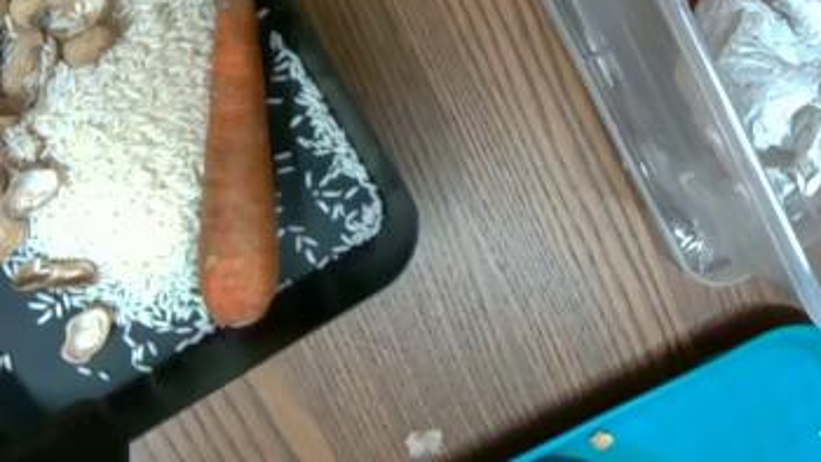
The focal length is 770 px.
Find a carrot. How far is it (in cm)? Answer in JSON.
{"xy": [240, 221], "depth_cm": 26.5}
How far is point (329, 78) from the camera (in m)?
0.291
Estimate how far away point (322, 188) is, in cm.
29.8
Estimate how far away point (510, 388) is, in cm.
32.8
